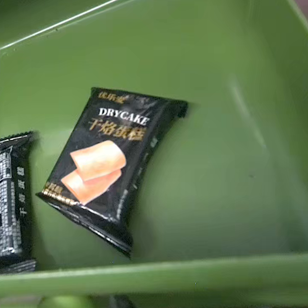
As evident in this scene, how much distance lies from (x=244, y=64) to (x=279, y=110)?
0.031m

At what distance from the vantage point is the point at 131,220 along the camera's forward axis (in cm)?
14.6

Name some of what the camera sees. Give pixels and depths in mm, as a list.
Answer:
- picture-up packet (109,165): 142 mm

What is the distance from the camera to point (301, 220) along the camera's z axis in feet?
0.452

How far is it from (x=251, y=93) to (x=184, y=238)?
7.4 centimetres

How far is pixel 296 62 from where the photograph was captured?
0.134 meters

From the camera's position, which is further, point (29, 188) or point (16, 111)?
point (16, 111)

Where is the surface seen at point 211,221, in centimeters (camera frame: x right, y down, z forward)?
(2.2, 2.7, 14.3)

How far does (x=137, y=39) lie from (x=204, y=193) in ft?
0.336

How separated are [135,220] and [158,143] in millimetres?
40

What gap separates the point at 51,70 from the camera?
194mm

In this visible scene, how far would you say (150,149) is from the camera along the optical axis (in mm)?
149

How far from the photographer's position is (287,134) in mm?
147

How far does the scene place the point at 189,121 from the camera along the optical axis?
16.5 cm

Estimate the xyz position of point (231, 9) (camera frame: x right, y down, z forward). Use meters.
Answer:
(0.038, -0.073, 0.177)

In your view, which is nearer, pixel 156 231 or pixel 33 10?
pixel 156 231

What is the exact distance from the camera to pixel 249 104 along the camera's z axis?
0.163m

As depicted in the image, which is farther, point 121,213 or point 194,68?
point 194,68
